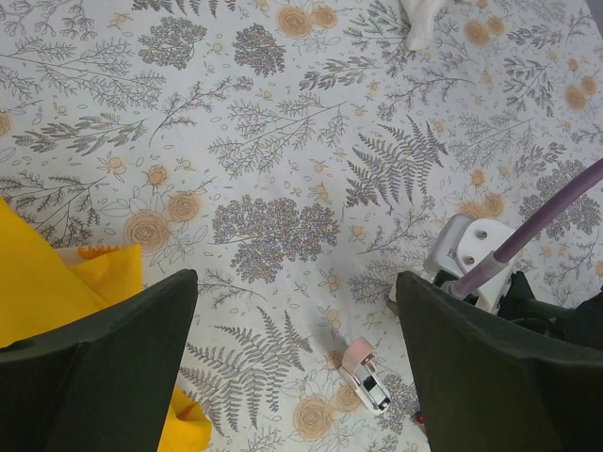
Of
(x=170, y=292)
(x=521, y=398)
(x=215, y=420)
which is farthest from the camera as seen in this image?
(x=215, y=420)

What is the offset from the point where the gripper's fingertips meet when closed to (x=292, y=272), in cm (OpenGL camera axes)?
(-0.8, -2.4, -22.2)

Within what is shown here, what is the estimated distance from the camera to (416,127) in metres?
0.444

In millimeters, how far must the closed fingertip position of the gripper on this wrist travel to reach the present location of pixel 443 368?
67

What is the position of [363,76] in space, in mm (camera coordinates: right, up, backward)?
(71, 184, -435)

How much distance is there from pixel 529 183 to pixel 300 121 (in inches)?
12.58

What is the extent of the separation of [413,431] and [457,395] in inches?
13.47

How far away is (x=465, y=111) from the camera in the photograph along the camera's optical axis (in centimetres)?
47.1

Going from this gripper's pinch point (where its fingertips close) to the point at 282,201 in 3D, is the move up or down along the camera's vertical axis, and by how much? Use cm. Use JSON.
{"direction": "up", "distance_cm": 4.8}

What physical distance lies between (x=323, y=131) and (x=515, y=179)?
268 mm

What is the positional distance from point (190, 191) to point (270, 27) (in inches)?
8.35

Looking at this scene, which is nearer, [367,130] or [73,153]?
[73,153]

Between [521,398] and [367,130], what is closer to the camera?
[521,398]

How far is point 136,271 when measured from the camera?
311mm

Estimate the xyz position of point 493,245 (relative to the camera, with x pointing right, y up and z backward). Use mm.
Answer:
(117, -9, -225)

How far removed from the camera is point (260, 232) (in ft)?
1.210

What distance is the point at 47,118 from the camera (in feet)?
1.087

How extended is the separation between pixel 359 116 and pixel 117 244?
291 millimetres

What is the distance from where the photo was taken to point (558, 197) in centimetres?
15.4

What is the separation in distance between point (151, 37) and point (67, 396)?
0.397 metres

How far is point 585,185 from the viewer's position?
150 millimetres

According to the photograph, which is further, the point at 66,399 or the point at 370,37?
the point at 370,37

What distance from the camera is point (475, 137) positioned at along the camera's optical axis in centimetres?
46.8

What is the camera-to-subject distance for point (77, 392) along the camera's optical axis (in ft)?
0.233

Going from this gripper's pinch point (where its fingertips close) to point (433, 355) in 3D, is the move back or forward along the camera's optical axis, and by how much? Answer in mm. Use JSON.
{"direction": "back", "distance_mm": 42}

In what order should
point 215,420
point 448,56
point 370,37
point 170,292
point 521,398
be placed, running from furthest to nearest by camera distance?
1. point 448,56
2. point 370,37
3. point 215,420
4. point 170,292
5. point 521,398

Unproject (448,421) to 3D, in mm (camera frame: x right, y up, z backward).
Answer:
(39, -51, -97)
